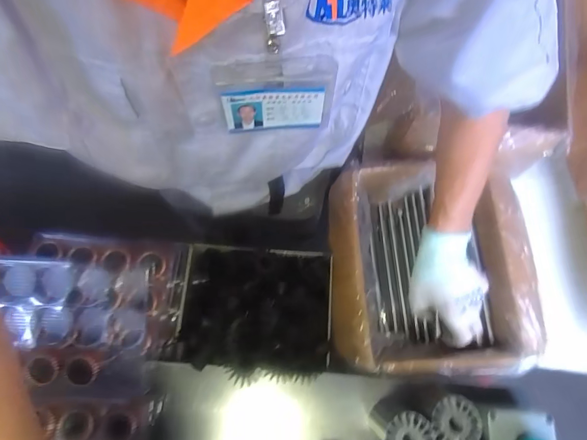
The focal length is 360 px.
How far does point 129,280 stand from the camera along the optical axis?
1.530 ft

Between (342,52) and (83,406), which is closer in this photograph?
(342,52)

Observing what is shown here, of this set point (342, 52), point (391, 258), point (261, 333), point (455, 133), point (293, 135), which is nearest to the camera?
point (342, 52)

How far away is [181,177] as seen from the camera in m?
0.421

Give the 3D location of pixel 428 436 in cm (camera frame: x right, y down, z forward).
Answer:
(14.2, 22.9, 38.5)

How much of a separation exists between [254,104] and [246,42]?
0.064 m

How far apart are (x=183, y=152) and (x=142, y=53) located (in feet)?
0.437

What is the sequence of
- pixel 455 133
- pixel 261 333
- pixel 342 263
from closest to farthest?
pixel 455 133, pixel 261 333, pixel 342 263

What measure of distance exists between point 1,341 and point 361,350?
1.229ft

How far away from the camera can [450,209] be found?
440 mm

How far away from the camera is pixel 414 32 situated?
0.319 metres

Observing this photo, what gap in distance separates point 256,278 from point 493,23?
387mm

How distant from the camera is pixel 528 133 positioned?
0.518 meters

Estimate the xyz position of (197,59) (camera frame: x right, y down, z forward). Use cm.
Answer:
(-7.1, -11.8, 26.8)

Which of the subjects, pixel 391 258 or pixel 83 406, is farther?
pixel 391 258

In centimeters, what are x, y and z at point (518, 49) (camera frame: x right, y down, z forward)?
(18.7, -14.2, 30.3)

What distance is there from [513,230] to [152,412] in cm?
53.7

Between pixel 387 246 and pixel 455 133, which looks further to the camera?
pixel 387 246

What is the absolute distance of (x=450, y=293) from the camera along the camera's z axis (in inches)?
17.95

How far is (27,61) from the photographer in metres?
0.240

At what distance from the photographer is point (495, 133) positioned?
400 millimetres

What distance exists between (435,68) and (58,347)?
1.657ft

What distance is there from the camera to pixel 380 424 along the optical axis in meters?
0.448
